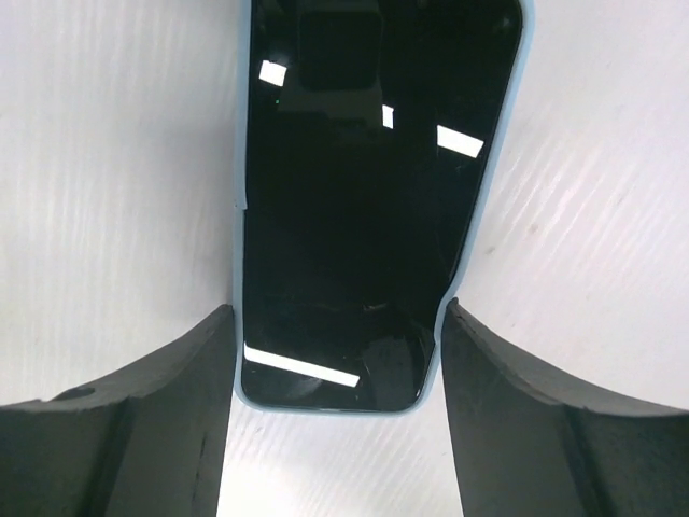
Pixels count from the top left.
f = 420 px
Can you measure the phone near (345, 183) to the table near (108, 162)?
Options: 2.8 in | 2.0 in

2.8 in

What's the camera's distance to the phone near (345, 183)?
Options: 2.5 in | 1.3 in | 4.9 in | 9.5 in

4.9 in

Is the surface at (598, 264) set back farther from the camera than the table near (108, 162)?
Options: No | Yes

Yes

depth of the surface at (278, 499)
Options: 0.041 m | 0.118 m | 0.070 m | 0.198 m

0.198 m

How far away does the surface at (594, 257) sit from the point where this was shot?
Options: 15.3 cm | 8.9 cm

15.3 cm

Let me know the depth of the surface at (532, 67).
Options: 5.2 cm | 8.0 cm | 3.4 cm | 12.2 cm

12.2 cm

